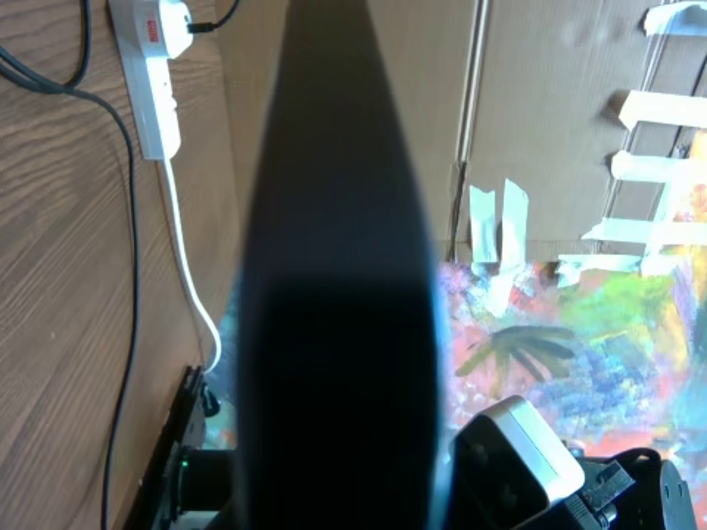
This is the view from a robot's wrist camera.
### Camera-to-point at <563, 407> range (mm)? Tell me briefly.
1291 millimetres, roughly.

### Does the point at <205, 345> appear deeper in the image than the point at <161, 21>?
Yes.

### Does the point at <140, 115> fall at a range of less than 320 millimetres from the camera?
No.

